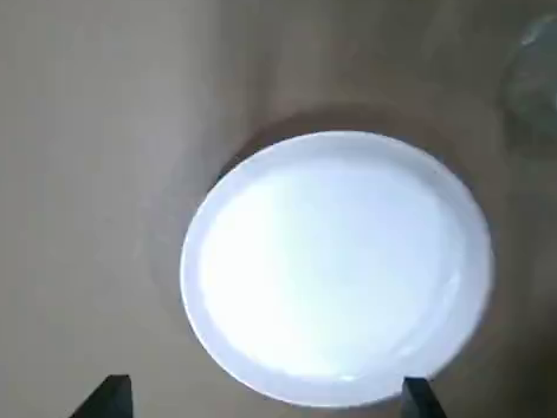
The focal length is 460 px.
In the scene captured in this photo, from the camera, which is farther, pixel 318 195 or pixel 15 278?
pixel 15 278

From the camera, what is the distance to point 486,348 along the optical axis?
30.8 centimetres

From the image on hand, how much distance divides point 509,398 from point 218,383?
0.696 feet

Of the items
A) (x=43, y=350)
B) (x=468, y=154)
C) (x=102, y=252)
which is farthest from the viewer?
(x=43, y=350)

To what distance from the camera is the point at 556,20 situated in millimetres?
241

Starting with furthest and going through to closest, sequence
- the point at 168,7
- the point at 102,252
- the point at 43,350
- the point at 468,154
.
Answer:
1. the point at 43,350
2. the point at 102,252
3. the point at 468,154
4. the point at 168,7

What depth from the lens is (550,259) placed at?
0.28 m

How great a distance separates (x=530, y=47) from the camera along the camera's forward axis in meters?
0.25

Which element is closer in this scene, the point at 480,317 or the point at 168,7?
the point at 168,7

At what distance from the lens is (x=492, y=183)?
0.888ft

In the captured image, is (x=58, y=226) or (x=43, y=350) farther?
(x=43, y=350)

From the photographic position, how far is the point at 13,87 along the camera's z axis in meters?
0.26

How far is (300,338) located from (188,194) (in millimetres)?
121

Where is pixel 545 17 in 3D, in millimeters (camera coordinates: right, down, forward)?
(141, -101, 241)

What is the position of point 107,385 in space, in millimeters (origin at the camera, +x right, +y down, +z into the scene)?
(-49, 51, 130)

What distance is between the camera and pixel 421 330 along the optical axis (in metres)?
0.30

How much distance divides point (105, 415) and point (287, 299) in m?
0.18

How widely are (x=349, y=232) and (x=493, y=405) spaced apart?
179 millimetres

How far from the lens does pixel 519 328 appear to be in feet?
0.99

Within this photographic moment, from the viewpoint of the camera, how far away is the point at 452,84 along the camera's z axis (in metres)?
0.25

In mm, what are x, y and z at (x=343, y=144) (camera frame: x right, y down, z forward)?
(37, -36, 260)

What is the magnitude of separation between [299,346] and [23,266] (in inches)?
7.33

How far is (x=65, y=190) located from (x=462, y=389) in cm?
29.9
